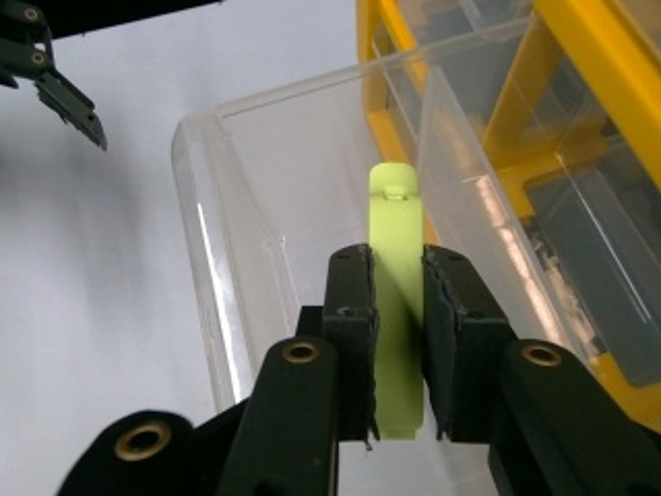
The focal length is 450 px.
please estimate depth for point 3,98 39.0 centimetres
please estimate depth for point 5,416 28.9 centimetres
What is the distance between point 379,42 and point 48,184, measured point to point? 27.2 centimetres
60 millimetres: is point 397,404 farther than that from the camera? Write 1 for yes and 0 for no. 1
